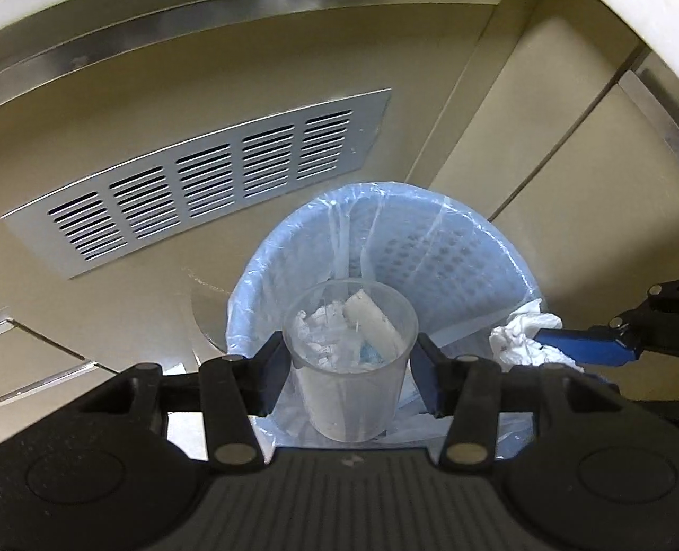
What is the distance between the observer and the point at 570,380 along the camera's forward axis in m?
0.086

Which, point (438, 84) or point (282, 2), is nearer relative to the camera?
point (282, 2)

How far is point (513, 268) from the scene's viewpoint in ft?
0.988

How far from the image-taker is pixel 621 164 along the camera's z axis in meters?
0.192

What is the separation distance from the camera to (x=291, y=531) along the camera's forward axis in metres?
0.046

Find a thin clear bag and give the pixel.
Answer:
[277, 242]

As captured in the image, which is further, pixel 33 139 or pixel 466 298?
pixel 466 298

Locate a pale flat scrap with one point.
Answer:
(373,326)

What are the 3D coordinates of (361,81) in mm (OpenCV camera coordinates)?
(12, -104, 195)

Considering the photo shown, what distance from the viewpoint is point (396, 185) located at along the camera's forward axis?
305 millimetres

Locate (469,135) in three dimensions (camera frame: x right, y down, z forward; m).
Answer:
(0.108, -0.116, 0.303)

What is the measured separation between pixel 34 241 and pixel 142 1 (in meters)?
0.144

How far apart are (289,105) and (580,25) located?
183 millimetres

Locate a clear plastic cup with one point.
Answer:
(352, 376)

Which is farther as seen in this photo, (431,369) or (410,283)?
(410,283)

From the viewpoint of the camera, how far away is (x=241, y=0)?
118mm

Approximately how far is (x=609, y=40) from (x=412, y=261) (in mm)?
256

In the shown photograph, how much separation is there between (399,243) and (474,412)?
280 millimetres

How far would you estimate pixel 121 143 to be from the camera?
15.2 cm

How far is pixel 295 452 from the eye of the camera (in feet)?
0.210
